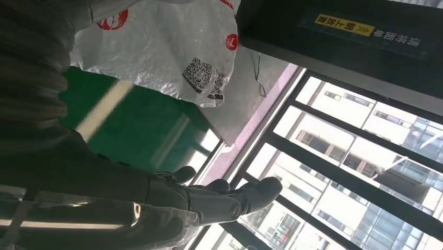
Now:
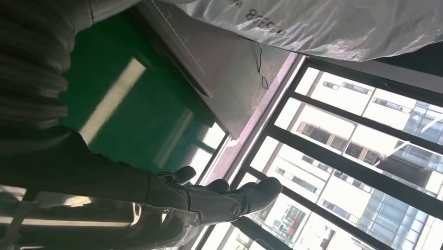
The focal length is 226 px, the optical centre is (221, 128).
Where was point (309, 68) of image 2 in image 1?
[311, 77]
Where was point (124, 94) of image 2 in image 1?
[117, 96]
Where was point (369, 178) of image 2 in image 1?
[364, 192]
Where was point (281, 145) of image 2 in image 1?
[279, 153]
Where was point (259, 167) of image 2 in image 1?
[256, 173]
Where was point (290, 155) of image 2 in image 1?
[287, 163]
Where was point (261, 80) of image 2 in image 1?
[259, 88]
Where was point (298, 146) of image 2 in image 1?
[296, 155]
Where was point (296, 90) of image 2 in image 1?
[297, 99]
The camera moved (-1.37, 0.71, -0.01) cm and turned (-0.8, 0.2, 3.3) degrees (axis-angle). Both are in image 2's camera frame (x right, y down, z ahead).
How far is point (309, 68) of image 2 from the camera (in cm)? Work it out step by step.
Match in image 1: (311, 77)
Lens distortion: small
Without the rotation = (311, 77) rotated by (0.8, -0.2, -3.3) degrees = (307, 69)
Disparity in x = 307 - 309 = -2 px, too small to triangulate
Depth ≈ 228.1 cm
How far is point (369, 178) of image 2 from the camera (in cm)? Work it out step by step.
Match in image 1: (364, 192)
Lens distortion: small
Without the rotation = (364, 192) rotated by (0.8, -0.2, -3.3) degrees = (366, 180)
Disparity in x = 366 - 369 = -3 px, too small to triangulate
Depth ≈ 169.7 cm
